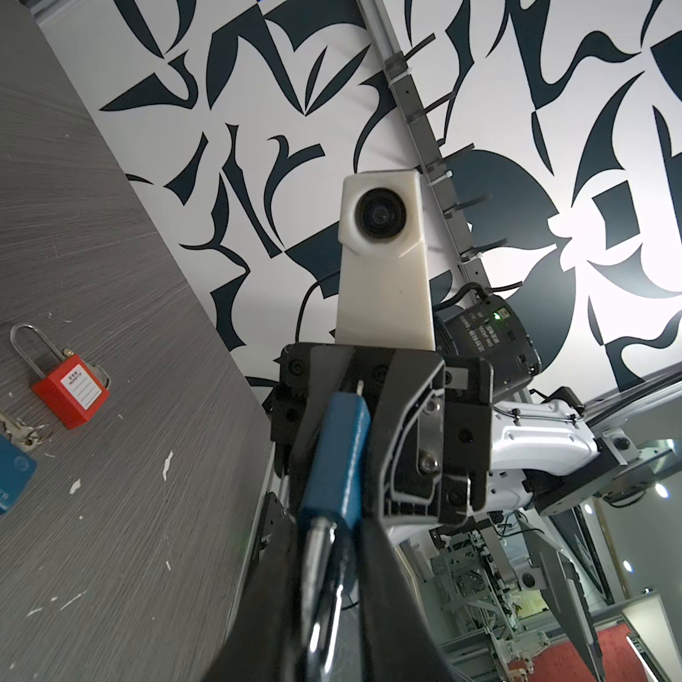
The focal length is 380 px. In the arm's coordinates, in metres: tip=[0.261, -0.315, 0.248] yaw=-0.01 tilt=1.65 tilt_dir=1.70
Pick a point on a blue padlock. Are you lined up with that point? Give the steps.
Blue padlock: pixel (335, 455)
Where the gripper would land if it went straight down: left of the picture
Offset right in the picture ~ -0.017 m, after correcting for the viewing angle (in raw pixels, the point is right of the landing spot)
Offset up in the picture ~ 0.005 m
Picture right, in the arm's axes = (cos(yaw), sin(yaw)) = (cos(-0.01), sin(-0.01)) = (1.000, -0.010)
Picture up, in the arm's axes = (-sin(yaw), cos(yaw)) = (0.010, 1.000)
Move = offset right * picture right + offset up * picture up = -0.017 * (1.000, -0.010) + 0.005 * (0.010, 1.000) = (-0.017, 0.005) m
Goal = tip + move = (0.261, -0.315) + (-0.017, 0.005) = (0.244, -0.310) m
Length of the move = sqrt((-0.017)**2 + 0.005**2) = 0.018 m
Lined up (within 0.02 m)? 0.018 < 0.02, so yes
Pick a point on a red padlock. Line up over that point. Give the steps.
Red padlock: pixel (73, 390)
Where the gripper would land if it went straight down: left of the picture
Offset right in the picture ~ -0.045 m, after correcting for the viewing angle (in raw pixels, the point is right of the landing spot)
Offset up in the picture ~ 0.210 m
Picture right, in the arm's axes = (cos(yaw), sin(yaw)) = (cos(-0.01), sin(-0.01)) = (1.000, -0.010)
Picture up, in the arm's axes = (-sin(yaw), cos(yaw)) = (0.010, 1.000)
Move = offset right * picture right + offset up * picture up = -0.045 * (1.000, -0.010) + 0.210 * (0.010, 1.000) = (-0.043, 0.210) m
Goal = tip + move = (0.261, -0.315) + (-0.043, 0.210) = (0.218, -0.105) m
Length of the move = sqrt((-0.043)**2 + 0.210**2) = 0.214 m
Lined up already (within 0.02 m)? 0.214 >= 0.02, so no
